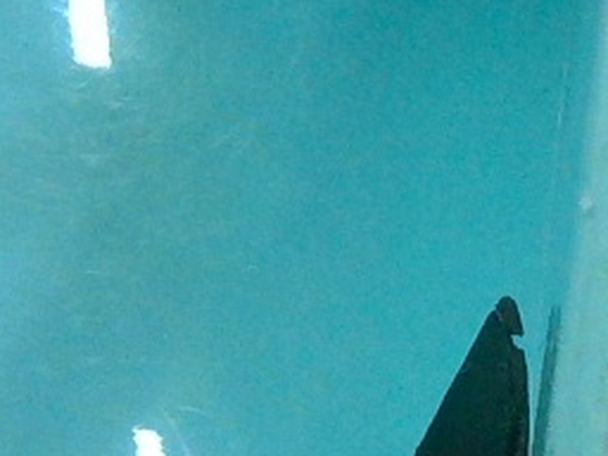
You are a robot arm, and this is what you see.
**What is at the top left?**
A bright white light reflection

**Figure out whether point <423, 245> or point <590, 324> is nearer the camera.**
point <590, 324>

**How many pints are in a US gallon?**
8 pints

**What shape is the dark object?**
It is a tapered wedge that narrows toward the top.

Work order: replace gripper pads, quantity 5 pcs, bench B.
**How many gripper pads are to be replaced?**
5 pcs

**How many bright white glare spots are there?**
There are two bright white glare spots.

